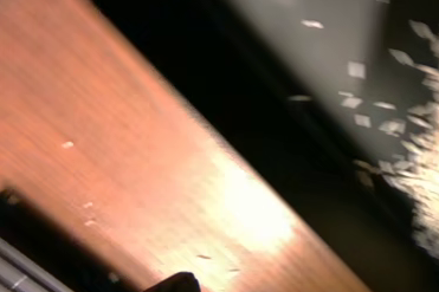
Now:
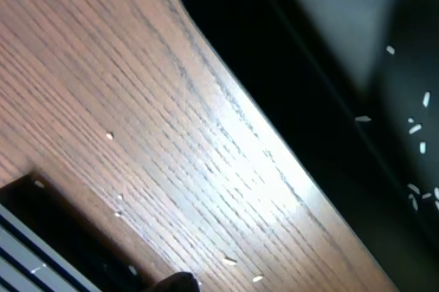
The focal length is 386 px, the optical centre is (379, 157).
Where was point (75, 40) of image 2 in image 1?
[23, 53]
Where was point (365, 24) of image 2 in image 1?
[287, 2]
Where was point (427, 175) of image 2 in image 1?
[371, 148]
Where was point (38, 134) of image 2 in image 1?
[5, 149]
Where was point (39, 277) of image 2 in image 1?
[21, 289]
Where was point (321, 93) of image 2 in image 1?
[255, 77]
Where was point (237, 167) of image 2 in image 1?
[194, 162]
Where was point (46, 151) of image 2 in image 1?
[16, 166]
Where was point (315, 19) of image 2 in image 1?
[240, 3]
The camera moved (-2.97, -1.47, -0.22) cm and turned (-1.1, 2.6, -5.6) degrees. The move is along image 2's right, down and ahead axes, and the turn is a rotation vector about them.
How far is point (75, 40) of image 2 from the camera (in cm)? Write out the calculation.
In image 1: (23, 53)
Lens distortion: too large to triangulate
Depth by eye ≈ 16.3 cm
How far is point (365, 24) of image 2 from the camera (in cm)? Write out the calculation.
In image 1: (287, 2)
Lens distortion: small
Corrected for the turn = (287, 2) rotated by (1.1, -2.6, 5.6) degrees = (284, -18)
Disparity in x = 284 - 365 = -81 px
Pixels from centre = 284 - 379 = -95 px
Depth = (focal length × move right - pixels from centre × move ahead) / disparity = (386 × (-2.97) - (-95) × (-0.22)) / (-81) = (-1146.42 - 20.9) / (-81) = -1167.32 / (-81) = 14.4 cm
